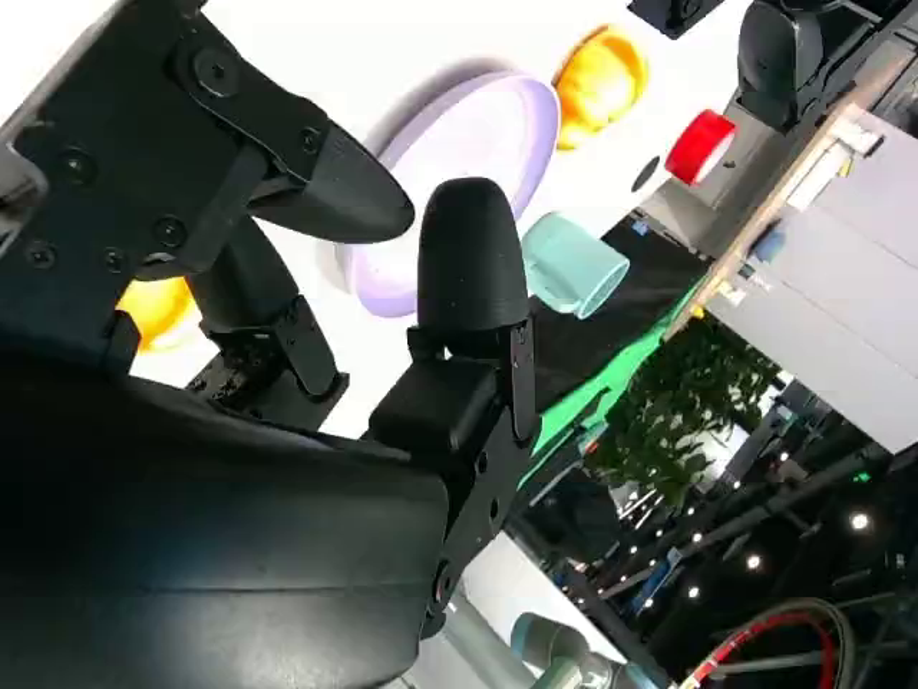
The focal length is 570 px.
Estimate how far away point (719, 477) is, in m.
3.832
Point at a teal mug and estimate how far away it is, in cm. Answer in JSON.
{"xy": [575, 272], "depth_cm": 56.0}
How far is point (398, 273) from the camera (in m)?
0.432
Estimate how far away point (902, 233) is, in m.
1.787
